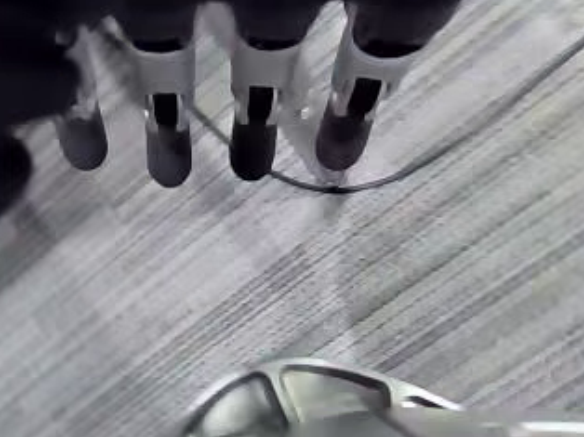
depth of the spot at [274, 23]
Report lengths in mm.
approx. 113 millimeters
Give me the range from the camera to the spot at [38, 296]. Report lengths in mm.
approx. 608 millimeters
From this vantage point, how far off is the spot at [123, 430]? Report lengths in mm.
approx. 581 millimeters
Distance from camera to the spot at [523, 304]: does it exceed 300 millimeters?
yep
